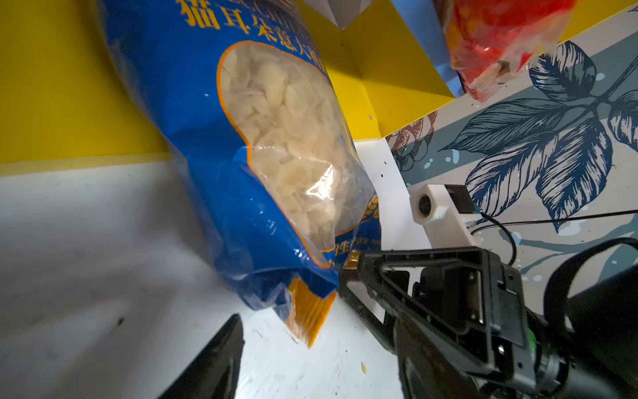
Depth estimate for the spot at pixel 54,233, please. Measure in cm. 9.3 cm
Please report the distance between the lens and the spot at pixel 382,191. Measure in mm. 364 mm
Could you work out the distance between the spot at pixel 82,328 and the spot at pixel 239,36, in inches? 5.5 in
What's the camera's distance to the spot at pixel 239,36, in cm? 11.2 cm
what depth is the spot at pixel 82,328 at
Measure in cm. 9.1 cm
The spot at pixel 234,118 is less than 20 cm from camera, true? yes
